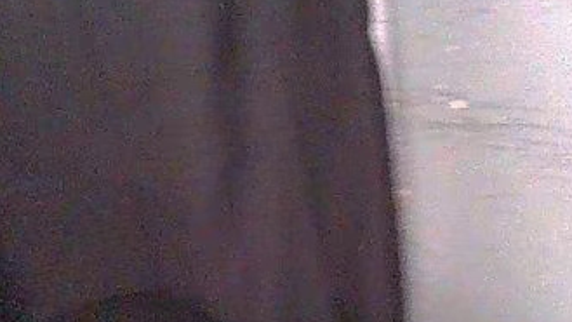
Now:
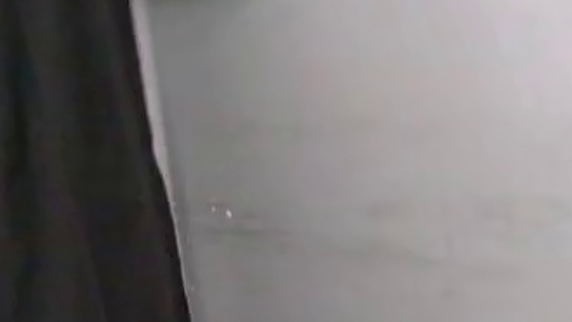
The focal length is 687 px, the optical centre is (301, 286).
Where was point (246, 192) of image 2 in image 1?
[481, 78]
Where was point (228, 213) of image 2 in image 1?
[458, 103]
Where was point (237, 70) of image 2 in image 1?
out of view
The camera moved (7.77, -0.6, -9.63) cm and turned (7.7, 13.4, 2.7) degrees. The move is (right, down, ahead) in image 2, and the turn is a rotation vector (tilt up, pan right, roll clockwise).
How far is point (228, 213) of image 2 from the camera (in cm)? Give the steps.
Match in image 1: (458, 103)
Lens distortion: small
Corrected for the turn = (458, 103) rotated by (-7.7, -13.4, -2.7) degrees = (286, 199)
Disparity in x = 286 - 228 = 58 px
Pixels from centre = 286 - 301 = -15 px
Depth = (focal length * move right - pixels from centre * move ahead) / disparity = (687 * 7.77 - (-15) * (-9.63)) / 58 = (5337.99 - 144.45) / 58 = 5193.54 / 58 = 89.5 cm
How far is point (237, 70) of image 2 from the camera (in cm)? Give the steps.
Match in image 1: out of view, so can't triangulate
Estimated depth: about 82.6 cm
